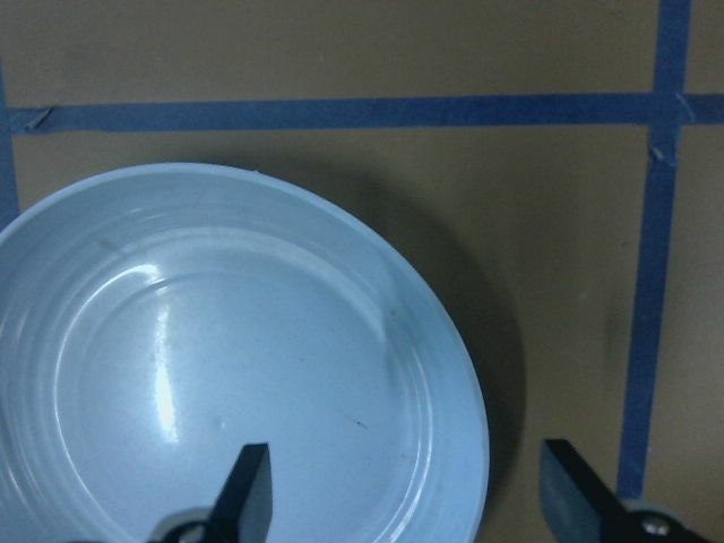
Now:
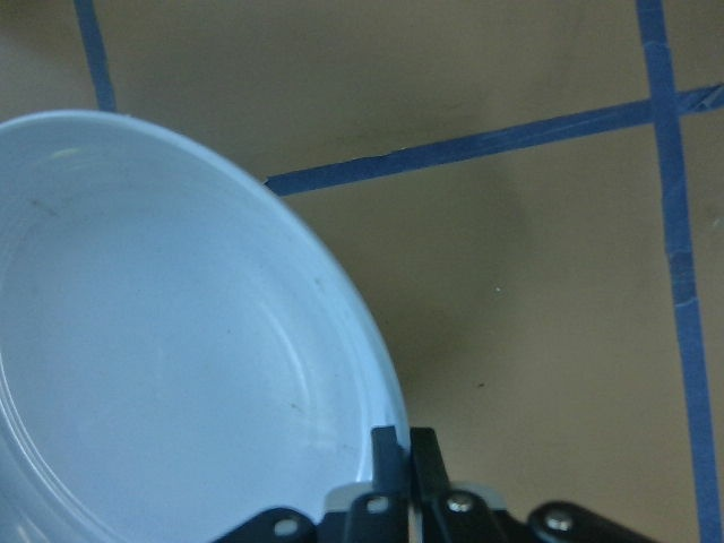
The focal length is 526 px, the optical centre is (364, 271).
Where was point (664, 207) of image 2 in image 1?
out of view
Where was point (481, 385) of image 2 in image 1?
out of view
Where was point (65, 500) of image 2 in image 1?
out of view
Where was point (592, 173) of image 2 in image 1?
out of view
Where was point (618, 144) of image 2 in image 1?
out of view
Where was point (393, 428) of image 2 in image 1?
on the gripper
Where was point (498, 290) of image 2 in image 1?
out of view
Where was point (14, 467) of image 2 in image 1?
out of view
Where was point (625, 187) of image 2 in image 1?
out of view
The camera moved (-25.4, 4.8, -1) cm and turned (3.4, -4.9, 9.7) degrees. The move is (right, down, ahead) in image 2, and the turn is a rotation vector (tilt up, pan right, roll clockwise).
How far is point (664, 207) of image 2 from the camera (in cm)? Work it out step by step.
Same point in image 1: out of view, so can't triangulate
Estimated depth ≈ 22.4 cm
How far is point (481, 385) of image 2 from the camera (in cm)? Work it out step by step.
Same point in image 1: out of view, so can't triangulate
Estimated depth ≈ 24.8 cm
